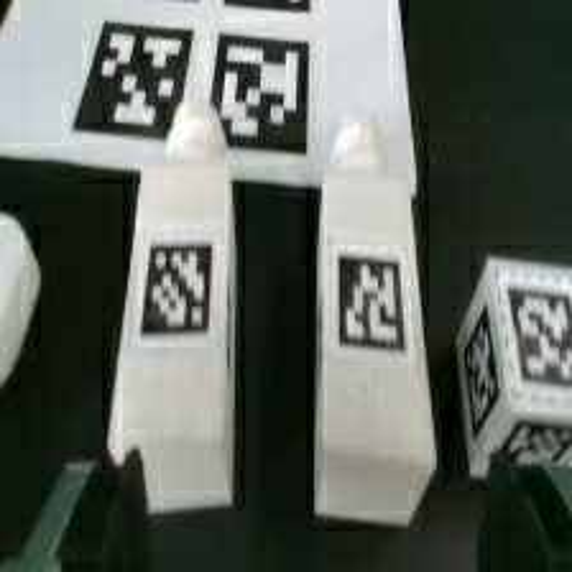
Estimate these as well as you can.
Operator: Range to the spot at pixel (266, 460)? (Unit: mm) Digits only.
Robot: 137
Operator: Estimate the distance from the camera to the spot at pixel (197, 445). (Unit: mm) Digits only.
Robot: 109
Operator: Range to the spot at pixel (108, 325)? (Unit: mm) Digits only.
Robot: 152
Operator: Need depth of the spot at pixel (167, 328) from the camera. (Unit: mm) Digits only.
Robot: 119
Operator: Please compare the spot at pixel (277, 264) and the spot at pixel (361, 233) and say which is nearer to the camera.
Robot: spot at pixel (361, 233)
